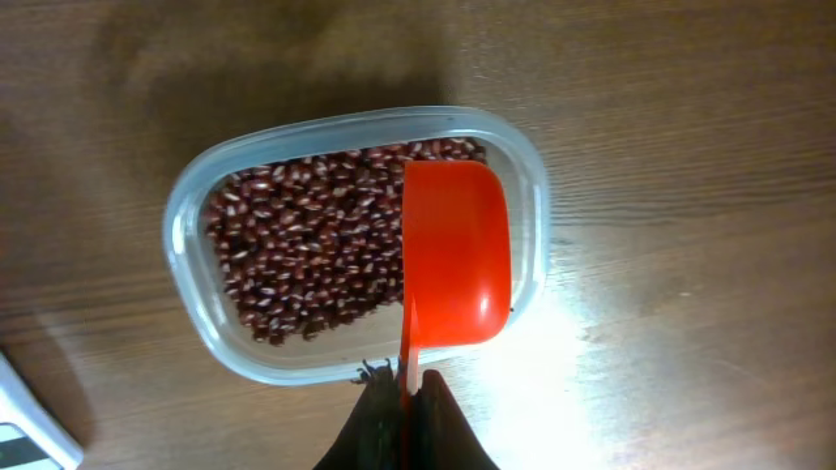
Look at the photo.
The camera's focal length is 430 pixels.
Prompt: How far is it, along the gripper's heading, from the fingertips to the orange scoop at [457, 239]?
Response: 3.1 cm.

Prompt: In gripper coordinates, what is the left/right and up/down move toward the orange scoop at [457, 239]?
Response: 1.2 cm to the right / 2.3 cm up.

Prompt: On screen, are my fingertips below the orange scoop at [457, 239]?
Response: Yes.

